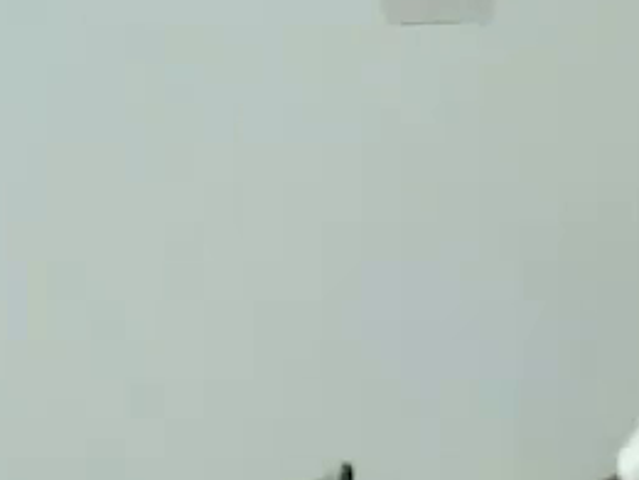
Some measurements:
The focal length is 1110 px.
Q1. distance from the spot at <3, 311> to the spot at <185, 304>, in m?
A1. 0.076

Q2. distance from the spot at <264, 230> to the spot at <593, 163>, in m?
A2. 0.170

Q3. distance from the spot at <433, 269> to the spot at <192, 345>, in m?
A3. 0.120

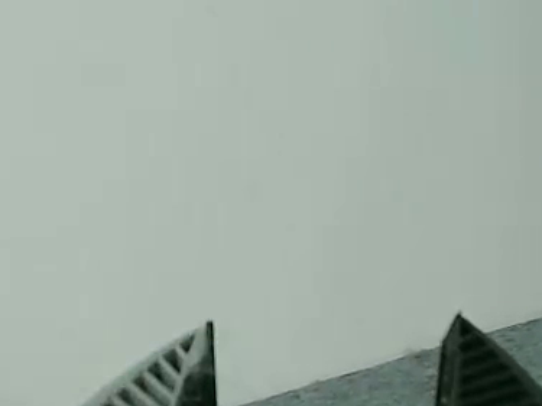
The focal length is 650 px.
Q4. distance from the spot at <161, 107> to the spot at <441, 166>, in m?
A4. 0.208

Q5. distance from the spot at <279, 3> to the spot at <451, 285>, in m?
A5. 0.248

Q6. distance from the spot at <61, 114> to the spot at <375, 161>, in m?
A6. 0.224

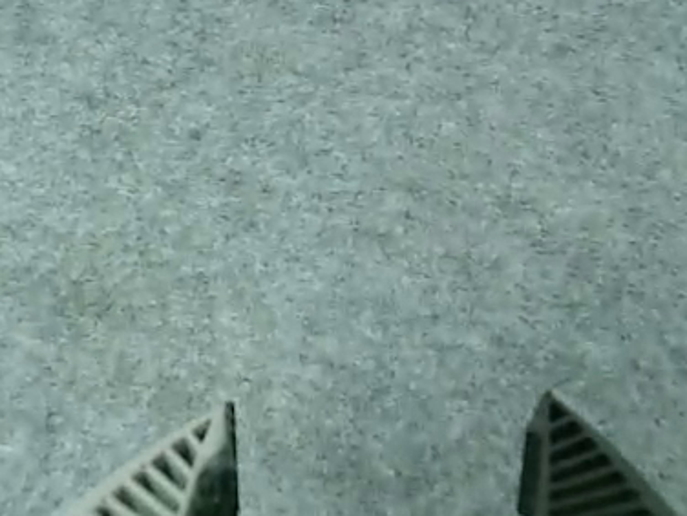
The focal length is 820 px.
Q7. distance from the spot at <136, 172> to the spot at <380, 68>, in m?
A7. 0.090

Q8. distance from the spot at <216, 493> to the spot at <108, 35>, in m?
A8. 0.211

Q9. distance from the spot at <463, 172> to the spot at <373, 262>, in m?
A9. 0.045

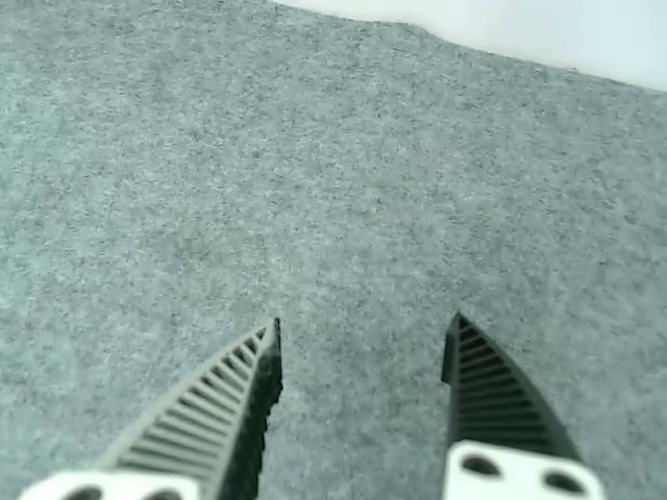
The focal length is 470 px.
Q10. distance from the spot at <82, 18> to the spot at <429, 26>, in m?
A10. 0.225

Q11. distance from the spot at <374, 93> to the spot at <27, 452>, in m?
A11. 0.249

Q12. distance from the spot at <437, 250> to the spot at <587, 214>, in m?
A12. 0.087

